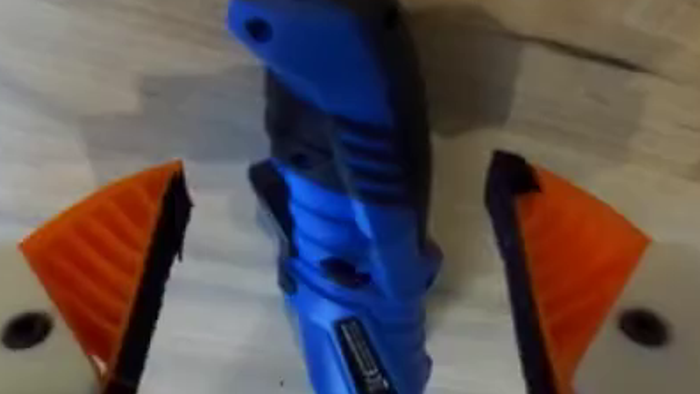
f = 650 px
- Estimate depth: the spot at (548, 110).
- Looks like 23.8 centimeters.
- Estimate the camera's range to the screwdriver near (338, 258).
- Estimated at 21.2 centimeters.
- How far do you reckon the screwdriver near (338, 258) is from the spot at (357, 285)?
- Roughly 1.3 centimeters.
- What's nearer the camera in this picture, the spot at (456, 364) or the spot at (340, 366)?
- The spot at (340, 366) is the nearer one.
- Guess how far the spot at (402, 303) is from the lens.
- About 22.7 centimeters from the camera.
- So how far away from us is the spot at (357, 285) in this picture?
- About 21.8 centimeters from the camera.
